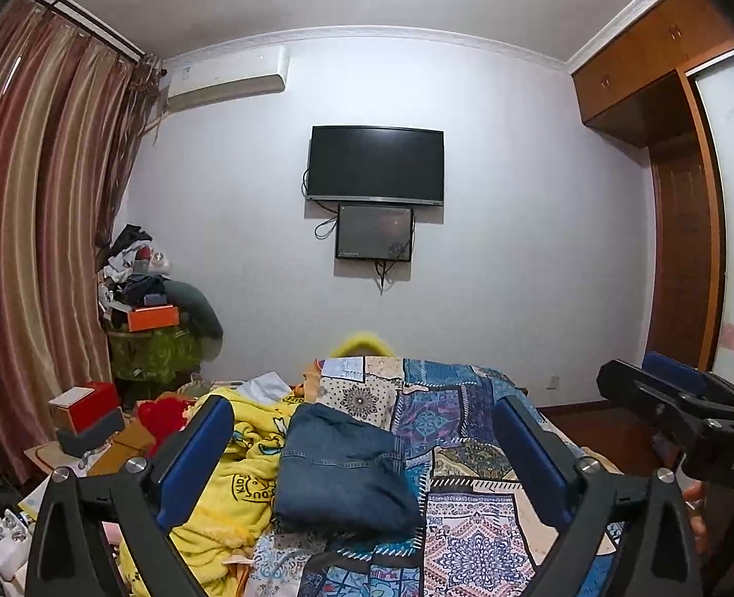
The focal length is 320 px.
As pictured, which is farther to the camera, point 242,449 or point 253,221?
point 253,221

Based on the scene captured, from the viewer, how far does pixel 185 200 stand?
1.651 m

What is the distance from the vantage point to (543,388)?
1779mm

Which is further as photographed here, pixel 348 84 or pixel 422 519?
pixel 348 84

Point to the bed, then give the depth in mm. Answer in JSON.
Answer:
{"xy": [470, 537], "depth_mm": 371}

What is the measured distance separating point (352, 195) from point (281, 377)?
43.73 inches

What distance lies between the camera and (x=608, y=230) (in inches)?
64.56

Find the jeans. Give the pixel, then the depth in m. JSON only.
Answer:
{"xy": [341, 470], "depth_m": 0.483}

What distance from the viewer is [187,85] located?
1418mm

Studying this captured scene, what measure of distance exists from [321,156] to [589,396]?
7.855 ft

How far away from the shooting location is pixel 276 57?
1.403 metres

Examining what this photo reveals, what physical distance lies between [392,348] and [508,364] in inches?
28.74

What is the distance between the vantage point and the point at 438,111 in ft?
5.172

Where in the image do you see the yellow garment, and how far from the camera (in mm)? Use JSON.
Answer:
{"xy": [230, 496], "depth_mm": 442}

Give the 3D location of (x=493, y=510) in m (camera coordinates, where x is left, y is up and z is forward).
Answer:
(-0.223, -0.366, 0.423)

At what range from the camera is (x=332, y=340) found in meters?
1.750

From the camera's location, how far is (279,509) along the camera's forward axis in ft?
1.225

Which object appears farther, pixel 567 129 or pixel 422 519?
pixel 567 129

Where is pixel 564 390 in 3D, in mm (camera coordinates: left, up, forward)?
(-1364, -620, 1780)

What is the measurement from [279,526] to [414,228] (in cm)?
152.3
